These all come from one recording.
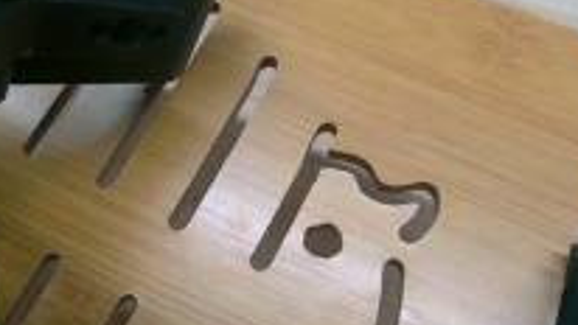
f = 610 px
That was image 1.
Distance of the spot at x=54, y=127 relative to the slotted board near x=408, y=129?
5.6 cm
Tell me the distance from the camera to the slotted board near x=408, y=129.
9.5 cm
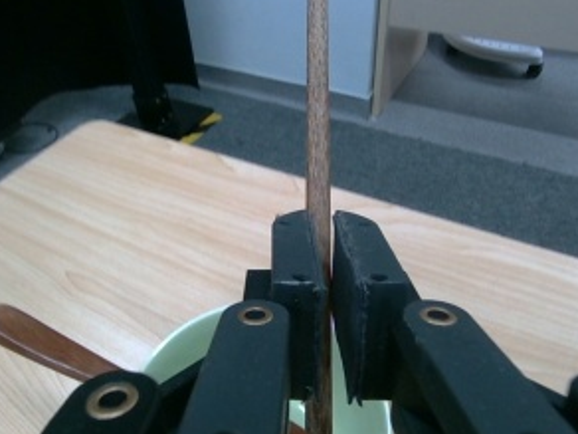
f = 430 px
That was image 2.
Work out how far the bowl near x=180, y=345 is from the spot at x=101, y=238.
18.6 cm
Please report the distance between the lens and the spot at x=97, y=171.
43.7 cm
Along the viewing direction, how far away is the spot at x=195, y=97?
172.0 cm
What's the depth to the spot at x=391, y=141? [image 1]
9.4 cm
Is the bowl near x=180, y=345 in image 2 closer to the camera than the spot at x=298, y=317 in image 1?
no
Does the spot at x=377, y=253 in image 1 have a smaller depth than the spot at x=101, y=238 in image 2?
yes
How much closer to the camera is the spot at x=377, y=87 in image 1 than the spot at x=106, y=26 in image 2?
138.9 cm
